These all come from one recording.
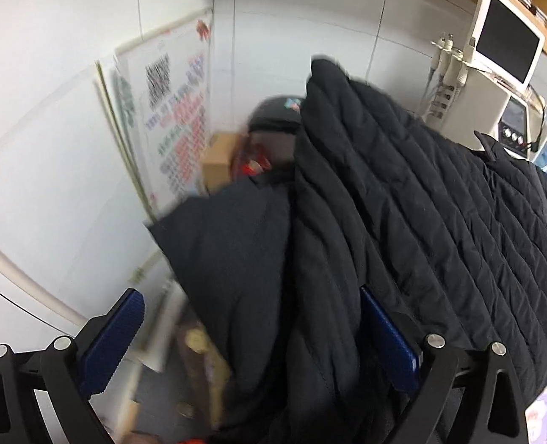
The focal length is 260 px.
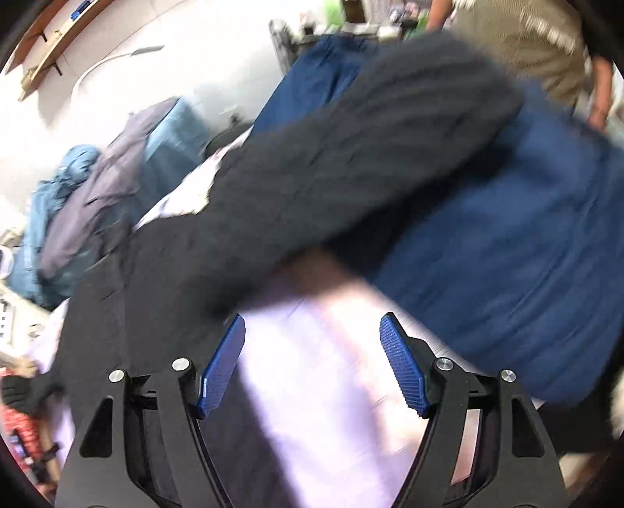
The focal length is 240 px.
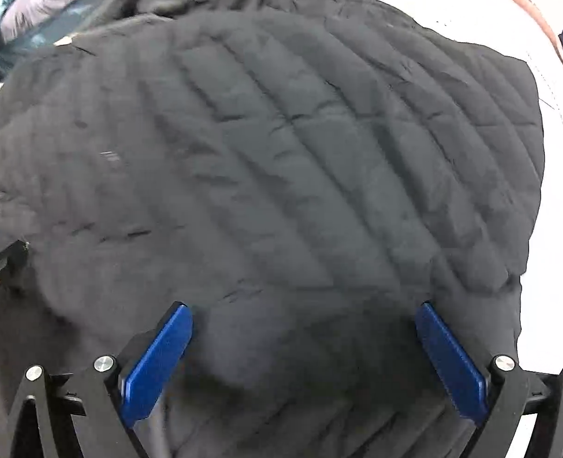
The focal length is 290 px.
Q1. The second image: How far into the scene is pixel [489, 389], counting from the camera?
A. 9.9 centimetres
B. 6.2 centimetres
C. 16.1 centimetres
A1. B

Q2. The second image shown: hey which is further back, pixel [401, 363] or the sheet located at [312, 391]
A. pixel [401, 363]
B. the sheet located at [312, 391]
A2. B

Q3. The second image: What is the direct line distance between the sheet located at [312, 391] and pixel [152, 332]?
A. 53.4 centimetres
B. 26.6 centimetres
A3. B

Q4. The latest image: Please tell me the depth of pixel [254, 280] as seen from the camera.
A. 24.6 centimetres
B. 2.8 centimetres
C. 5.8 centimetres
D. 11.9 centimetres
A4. D

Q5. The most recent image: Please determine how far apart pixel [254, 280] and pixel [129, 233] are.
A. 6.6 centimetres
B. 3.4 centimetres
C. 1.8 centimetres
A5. A

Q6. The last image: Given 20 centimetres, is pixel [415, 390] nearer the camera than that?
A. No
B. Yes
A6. B

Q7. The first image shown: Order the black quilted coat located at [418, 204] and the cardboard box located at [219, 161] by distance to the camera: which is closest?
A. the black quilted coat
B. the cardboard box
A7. A

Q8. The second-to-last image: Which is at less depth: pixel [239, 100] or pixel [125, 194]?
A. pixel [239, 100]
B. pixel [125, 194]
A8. B

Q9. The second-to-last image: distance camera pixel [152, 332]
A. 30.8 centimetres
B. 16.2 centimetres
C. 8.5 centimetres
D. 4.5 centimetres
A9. A

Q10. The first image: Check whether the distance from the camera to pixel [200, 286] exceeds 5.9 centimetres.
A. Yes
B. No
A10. A

